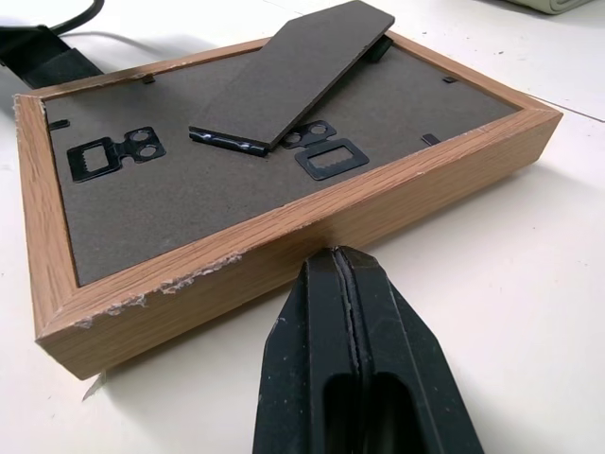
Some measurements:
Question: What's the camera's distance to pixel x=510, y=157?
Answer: 0.131 metres from the camera.

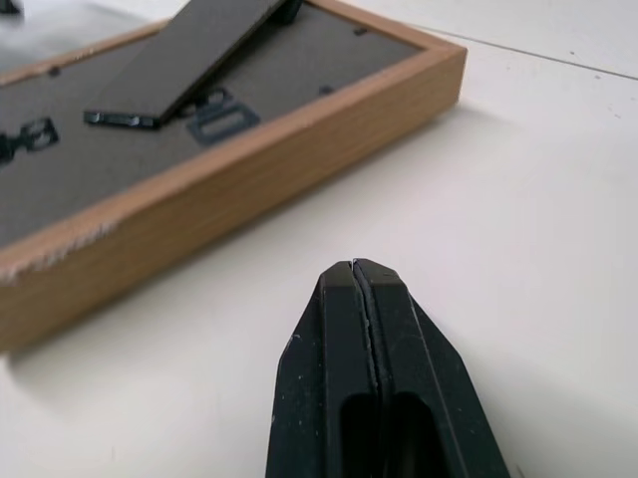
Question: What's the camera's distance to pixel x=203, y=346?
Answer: 0.100 metres from the camera.

